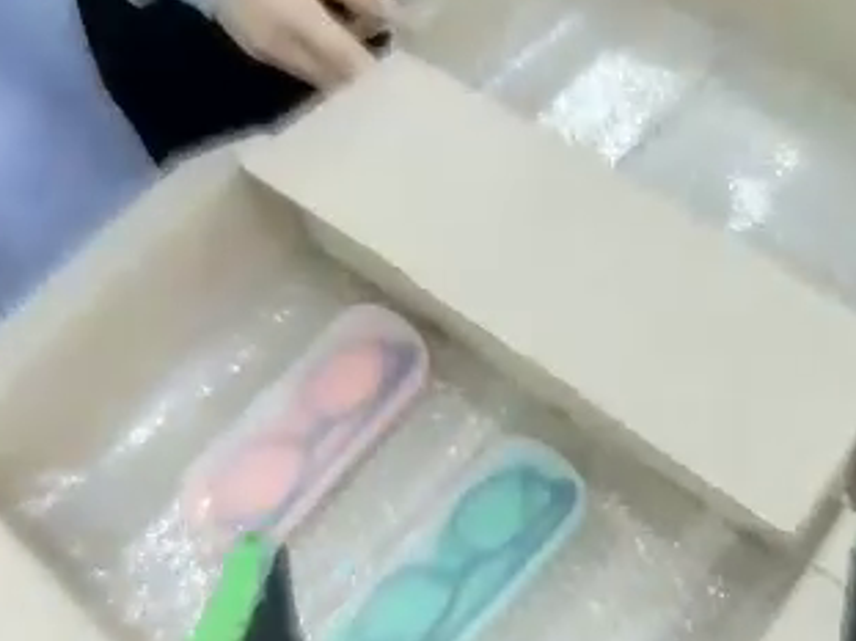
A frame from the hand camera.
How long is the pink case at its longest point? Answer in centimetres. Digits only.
16.9
